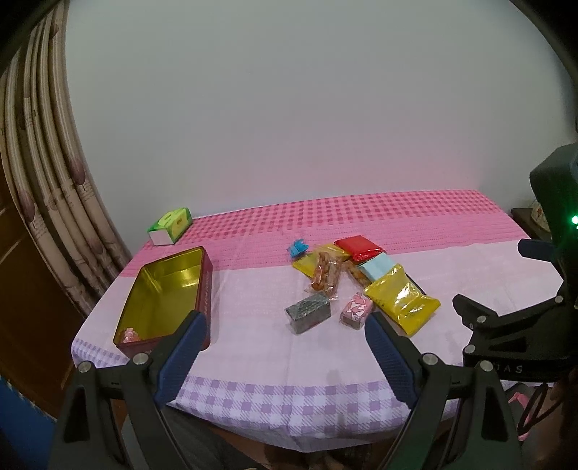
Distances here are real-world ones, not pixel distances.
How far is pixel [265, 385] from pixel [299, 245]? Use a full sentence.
In the real scene, pixel [265, 385] and pixel [299, 245] are separated by 27.1 centimeters, point to point.
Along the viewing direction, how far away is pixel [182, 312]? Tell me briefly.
Looking through the camera, pixel [182, 312] is about 38.3 centimeters away.
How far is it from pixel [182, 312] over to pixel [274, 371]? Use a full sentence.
The segment joining pixel [182, 312] and pixel [274, 371] has a length of 22.4 centimeters.
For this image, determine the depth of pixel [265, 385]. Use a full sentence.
In this image, the depth of pixel [265, 385] is roughly 24.5 centimeters.
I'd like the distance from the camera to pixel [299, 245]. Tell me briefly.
Measured from the camera, pixel [299, 245] is 43.9 centimeters away.
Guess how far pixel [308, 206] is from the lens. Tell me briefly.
The depth of pixel [308, 206] is 63.0 centimeters.
